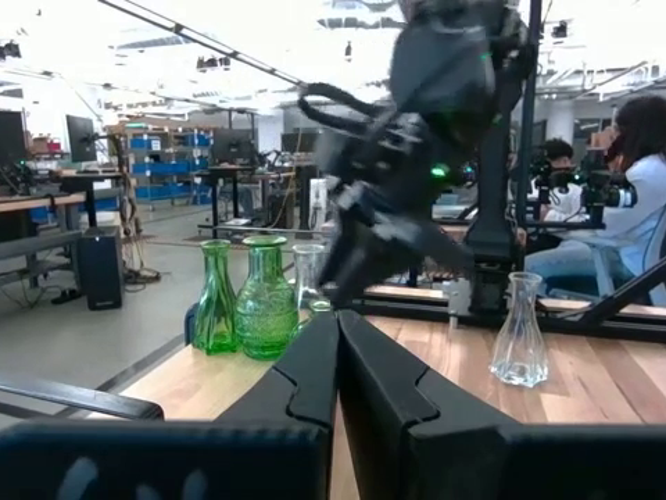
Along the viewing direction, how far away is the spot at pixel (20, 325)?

That's 3008 millimetres.

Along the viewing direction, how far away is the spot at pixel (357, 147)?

That's 328 millimetres.

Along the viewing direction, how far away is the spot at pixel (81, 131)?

That's 4069 millimetres.

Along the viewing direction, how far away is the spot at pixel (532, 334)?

That's 563 millimetres.

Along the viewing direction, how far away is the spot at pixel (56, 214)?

That's 3531 millimetres.

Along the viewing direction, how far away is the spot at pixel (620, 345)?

That's 681 millimetres.

